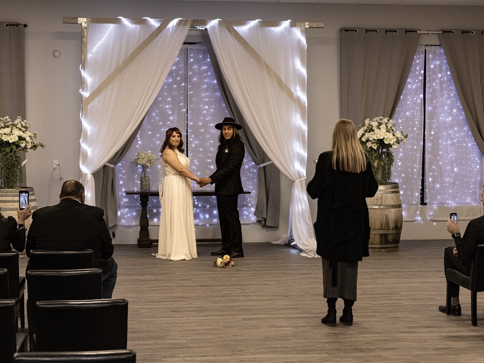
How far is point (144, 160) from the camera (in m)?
7.414
